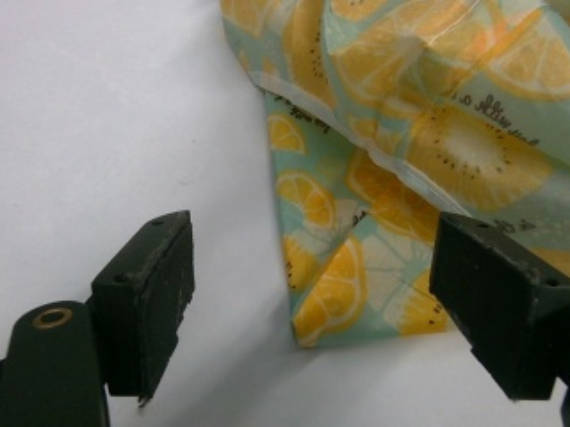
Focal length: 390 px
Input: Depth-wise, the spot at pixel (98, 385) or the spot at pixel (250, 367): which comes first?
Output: The spot at pixel (98, 385).
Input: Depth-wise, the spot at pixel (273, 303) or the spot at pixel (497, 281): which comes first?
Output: The spot at pixel (497, 281).
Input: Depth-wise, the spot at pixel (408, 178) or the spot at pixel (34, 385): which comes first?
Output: The spot at pixel (34, 385).
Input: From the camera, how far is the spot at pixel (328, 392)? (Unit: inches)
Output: Approx. 5.3 inches.
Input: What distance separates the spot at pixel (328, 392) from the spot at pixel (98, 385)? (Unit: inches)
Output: Approx. 3.9 inches.
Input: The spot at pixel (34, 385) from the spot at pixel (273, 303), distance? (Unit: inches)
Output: Approx. 3.9 inches.
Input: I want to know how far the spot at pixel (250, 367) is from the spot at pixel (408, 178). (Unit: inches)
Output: Approx. 3.4 inches.
